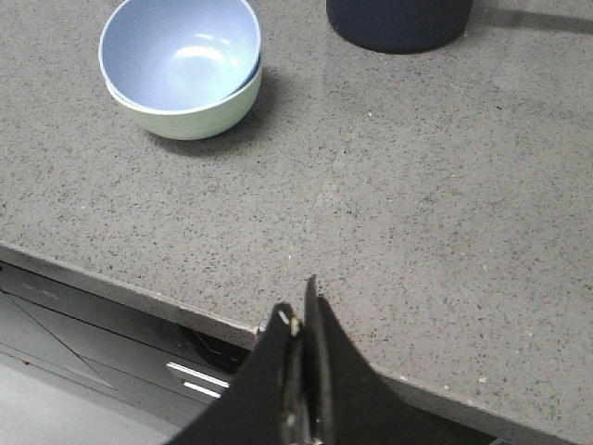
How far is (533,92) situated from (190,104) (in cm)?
32.1

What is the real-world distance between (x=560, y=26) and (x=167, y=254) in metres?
0.47

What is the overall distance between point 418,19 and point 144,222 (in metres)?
0.32

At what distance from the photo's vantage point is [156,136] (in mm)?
420

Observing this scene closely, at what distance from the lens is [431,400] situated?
0.914 ft

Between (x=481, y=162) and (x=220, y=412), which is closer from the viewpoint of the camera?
(x=220, y=412)

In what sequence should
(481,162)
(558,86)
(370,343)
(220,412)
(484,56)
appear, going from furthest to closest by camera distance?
(484,56) → (558,86) → (481,162) → (370,343) → (220,412)

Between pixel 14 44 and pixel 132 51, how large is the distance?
22.3 centimetres

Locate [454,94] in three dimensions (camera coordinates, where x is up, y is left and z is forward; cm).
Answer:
(11.2, -15.3, 43.6)

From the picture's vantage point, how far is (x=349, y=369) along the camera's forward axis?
81 mm

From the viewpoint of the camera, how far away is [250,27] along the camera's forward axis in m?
0.39

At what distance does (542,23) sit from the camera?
50.2 centimetres

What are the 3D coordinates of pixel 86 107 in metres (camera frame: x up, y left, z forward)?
(0.103, 0.203, 0.451)

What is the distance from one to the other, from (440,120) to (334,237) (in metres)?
0.16

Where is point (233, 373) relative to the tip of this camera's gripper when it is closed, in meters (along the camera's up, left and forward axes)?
(-0.137, 0.066, 0.362)

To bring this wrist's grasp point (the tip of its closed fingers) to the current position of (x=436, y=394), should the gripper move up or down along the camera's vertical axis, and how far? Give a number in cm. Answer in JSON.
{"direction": "down", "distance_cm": 7.6}

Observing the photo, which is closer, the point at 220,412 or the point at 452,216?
the point at 220,412

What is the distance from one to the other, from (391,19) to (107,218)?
32.1 cm

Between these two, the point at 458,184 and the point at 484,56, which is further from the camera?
the point at 484,56

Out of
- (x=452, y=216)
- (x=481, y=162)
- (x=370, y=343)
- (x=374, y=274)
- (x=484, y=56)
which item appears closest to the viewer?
(x=370, y=343)

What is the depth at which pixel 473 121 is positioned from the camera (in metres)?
0.41

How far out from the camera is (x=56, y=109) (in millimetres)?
450

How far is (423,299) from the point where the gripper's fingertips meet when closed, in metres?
0.21

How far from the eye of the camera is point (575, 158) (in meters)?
0.38

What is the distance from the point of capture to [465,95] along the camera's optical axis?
434 millimetres

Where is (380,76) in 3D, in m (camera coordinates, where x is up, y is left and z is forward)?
(0.135, -0.087, 0.458)

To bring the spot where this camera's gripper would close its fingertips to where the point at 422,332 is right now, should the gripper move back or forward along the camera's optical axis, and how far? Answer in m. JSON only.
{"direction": "forward", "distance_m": 0.177}
